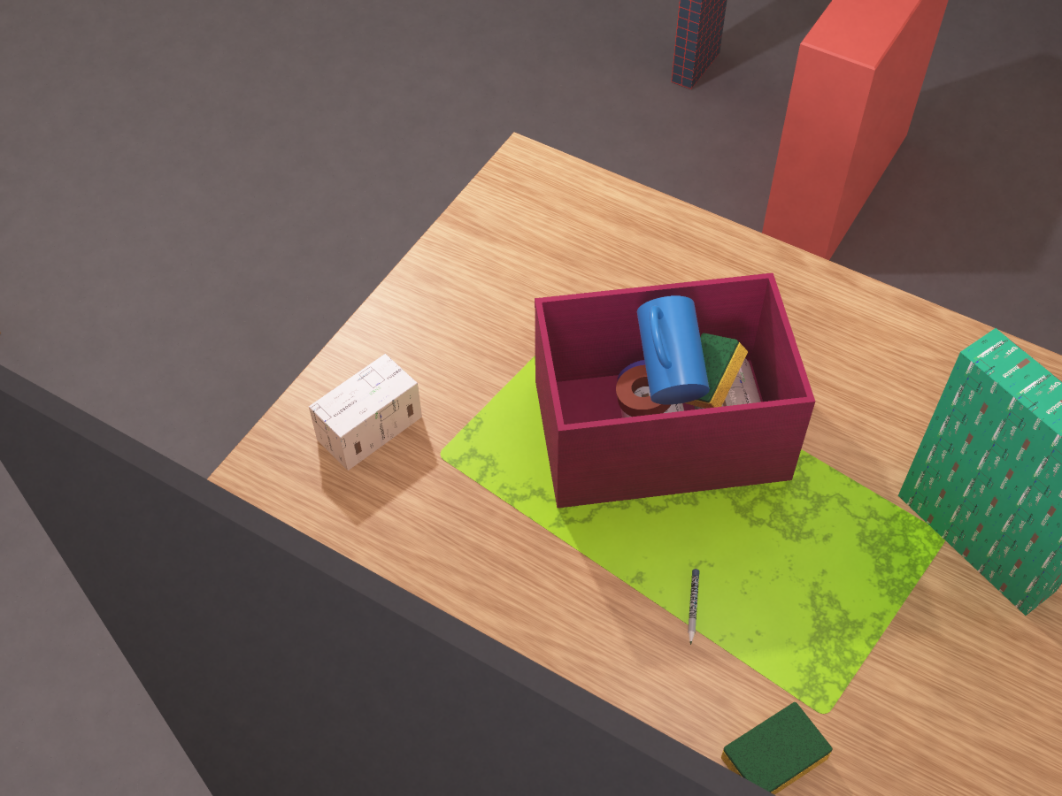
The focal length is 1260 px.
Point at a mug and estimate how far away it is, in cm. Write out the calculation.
Location: (673, 350)
Edges: (664, 297), (681, 402)
Size in the image = sqrt((681 - 664)**2 + (402 - 297)**2) = 106 px
True size ~ 12.7 cm
Distance from the camera = focal length * true size / size in the image = 1260 * 12.7 / 106 = 151.0 cm
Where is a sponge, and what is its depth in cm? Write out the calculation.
Location: (778, 750)
Edges: (758, 725), (795, 780)
Size in the image = sqrt((795 - 758)**2 + (780 - 725)**2) = 66 px
True size ~ 6.8 cm
Distance from the camera = focal length * true size / size in the image = 1260 * 6.8 / 66 = 129.8 cm
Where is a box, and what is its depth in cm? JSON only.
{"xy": [996, 470], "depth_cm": 139.4}
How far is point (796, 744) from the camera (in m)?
1.37
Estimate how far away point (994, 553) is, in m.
1.48
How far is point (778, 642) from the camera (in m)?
1.47
